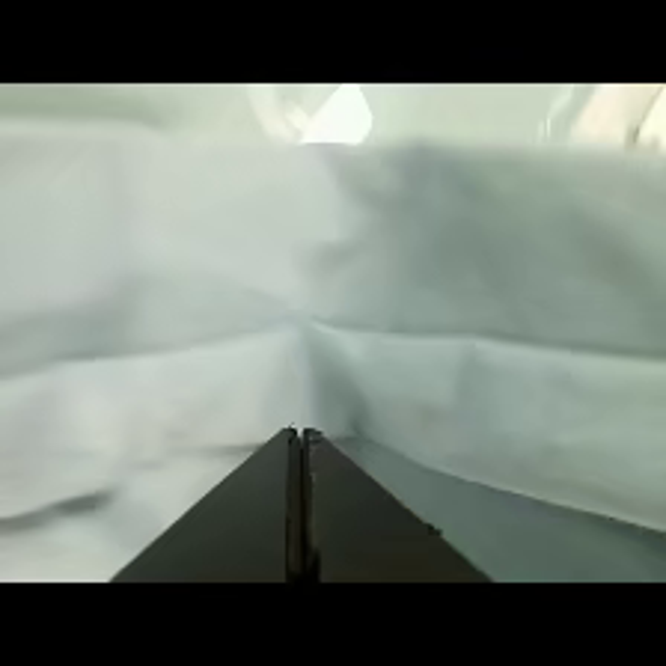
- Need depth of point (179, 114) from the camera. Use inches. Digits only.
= 9
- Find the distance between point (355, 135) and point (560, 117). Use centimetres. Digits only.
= 15
